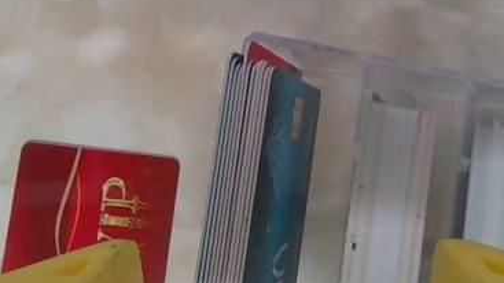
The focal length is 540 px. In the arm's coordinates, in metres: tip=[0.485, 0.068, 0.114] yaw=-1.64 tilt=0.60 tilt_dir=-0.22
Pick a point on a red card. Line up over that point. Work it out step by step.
Red card: pixel (81, 197)
Going straight down, the gripper lands at: (256, 201)
Offset right in the picture ~ -0.060 m
Offset up in the picture ~ 0.003 m
Picture right, in the arm's axes = (cos(yaw), sin(yaw)) = (cos(-1.64), sin(-1.64)) = (-0.069, -0.998)
Picture up, in the arm's axes = (-sin(yaw), cos(yaw)) = (0.998, -0.069)
Move = offset right * picture right + offset up * picture up = -0.060 * (-0.069, -0.998) + 0.003 * (0.998, -0.069) = (0.007, 0.060) m
Goal = tip + move = (0.485, 0.068) + (0.007, 0.060) = (0.492, 0.128) m
Length of the move = sqrt(0.007**2 + 0.060**2) = 0.060 m
Lined up already (within 0.02 m)? 0.060 >= 0.02, so no
